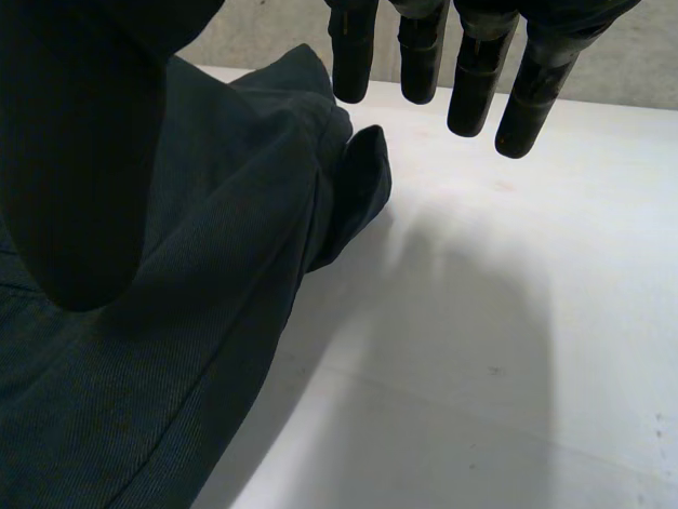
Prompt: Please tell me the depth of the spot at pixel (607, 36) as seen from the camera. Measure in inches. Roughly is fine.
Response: It's about 20 inches away.

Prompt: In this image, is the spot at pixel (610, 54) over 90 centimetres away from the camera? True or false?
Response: False

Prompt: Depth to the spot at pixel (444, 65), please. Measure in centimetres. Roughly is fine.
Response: Looks like 59 centimetres.

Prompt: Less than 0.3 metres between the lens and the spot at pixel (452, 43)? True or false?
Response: False

